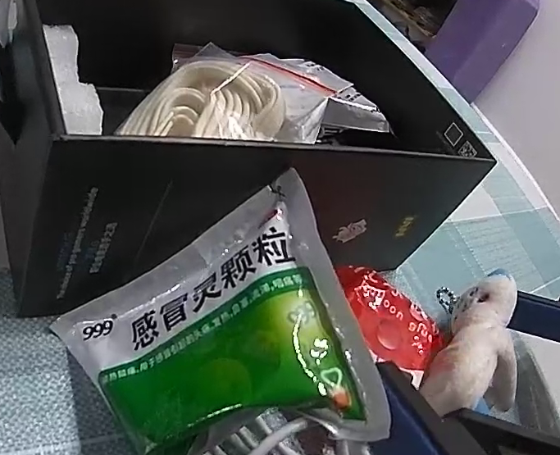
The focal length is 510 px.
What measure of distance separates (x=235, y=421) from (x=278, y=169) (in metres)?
0.062

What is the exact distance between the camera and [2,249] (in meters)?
0.143

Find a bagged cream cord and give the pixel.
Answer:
(215, 102)

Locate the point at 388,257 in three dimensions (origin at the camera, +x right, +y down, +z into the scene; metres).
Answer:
(0.048, 0.013, 0.217)

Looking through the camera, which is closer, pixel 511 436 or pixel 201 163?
pixel 201 163

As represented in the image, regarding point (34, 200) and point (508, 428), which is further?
point (508, 428)

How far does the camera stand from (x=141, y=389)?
11.7 centimetres

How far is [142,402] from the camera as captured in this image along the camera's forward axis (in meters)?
0.115

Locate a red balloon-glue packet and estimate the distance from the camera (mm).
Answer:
(385, 315), 178 mm

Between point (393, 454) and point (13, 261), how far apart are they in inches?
4.57

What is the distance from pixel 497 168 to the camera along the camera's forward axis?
398mm

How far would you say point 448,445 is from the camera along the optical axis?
82 millimetres

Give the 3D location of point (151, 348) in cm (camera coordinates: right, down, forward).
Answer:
(-3.2, 3.1, 12.2)

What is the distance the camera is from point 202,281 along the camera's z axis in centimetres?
12.5

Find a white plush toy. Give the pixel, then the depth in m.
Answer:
(476,339), 0.173 m

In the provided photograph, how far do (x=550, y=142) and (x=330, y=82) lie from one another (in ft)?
4.730

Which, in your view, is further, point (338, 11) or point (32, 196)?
point (338, 11)

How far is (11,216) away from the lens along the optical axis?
5.24 inches

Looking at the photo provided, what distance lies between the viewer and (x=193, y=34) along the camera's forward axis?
0.213 metres

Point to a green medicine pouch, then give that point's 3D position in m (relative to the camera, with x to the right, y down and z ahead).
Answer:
(230, 330), at (-0.011, 0.023, 0.113)

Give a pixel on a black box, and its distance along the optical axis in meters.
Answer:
(215, 199), 0.126 meters
